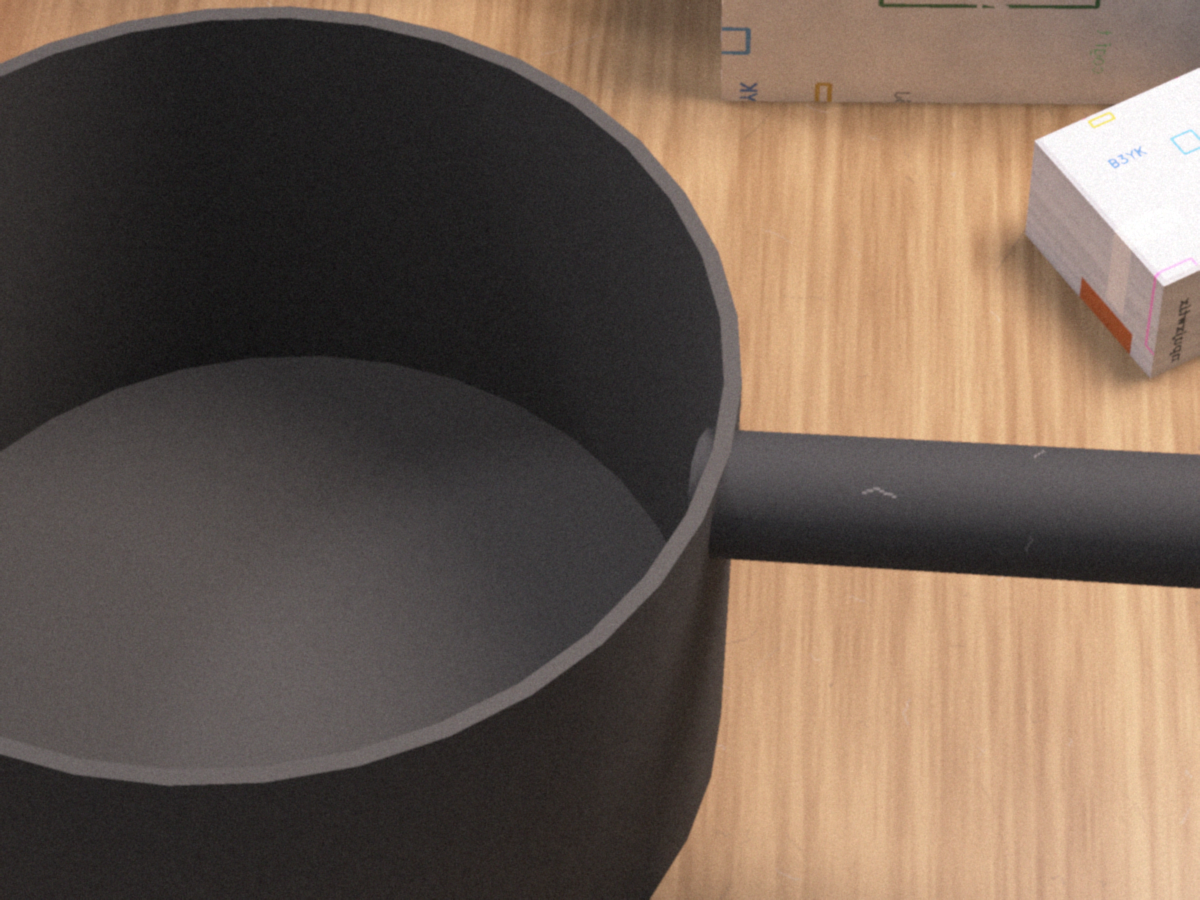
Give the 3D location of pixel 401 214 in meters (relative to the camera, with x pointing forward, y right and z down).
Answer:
(0.745, -0.037, -0.044)

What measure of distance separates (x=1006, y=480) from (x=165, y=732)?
178 millimetres

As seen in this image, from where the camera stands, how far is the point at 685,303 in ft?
2.268

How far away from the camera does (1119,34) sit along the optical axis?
31.86 inches

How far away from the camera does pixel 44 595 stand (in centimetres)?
74.4

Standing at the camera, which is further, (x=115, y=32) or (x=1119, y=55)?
(x=1119, y=55)

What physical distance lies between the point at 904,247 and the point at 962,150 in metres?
0.030

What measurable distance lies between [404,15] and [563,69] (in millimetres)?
38

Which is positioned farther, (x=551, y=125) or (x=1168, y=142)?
(x=1168, y=142)

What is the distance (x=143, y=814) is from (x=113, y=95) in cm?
16.1

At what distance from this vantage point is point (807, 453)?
643 millimetres

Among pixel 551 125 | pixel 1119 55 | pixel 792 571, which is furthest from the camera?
pixel 1119 55

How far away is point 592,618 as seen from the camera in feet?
2.423

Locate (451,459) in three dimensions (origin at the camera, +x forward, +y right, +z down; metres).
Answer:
(0.763, -0.029, 0.002)

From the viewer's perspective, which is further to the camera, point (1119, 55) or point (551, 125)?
point (1119, 55)

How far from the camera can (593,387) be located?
74.8cm

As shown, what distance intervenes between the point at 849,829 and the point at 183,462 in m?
0.151

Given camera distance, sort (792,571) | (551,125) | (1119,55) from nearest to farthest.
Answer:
(551,125) → (792,571) → (1119,55)

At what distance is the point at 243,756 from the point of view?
720 millimetres

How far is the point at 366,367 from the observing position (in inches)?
30.64

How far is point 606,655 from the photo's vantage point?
0.626m

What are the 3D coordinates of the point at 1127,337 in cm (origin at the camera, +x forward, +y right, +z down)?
(78.0, 10.4, -2.2)

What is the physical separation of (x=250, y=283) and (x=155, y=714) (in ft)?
0.297
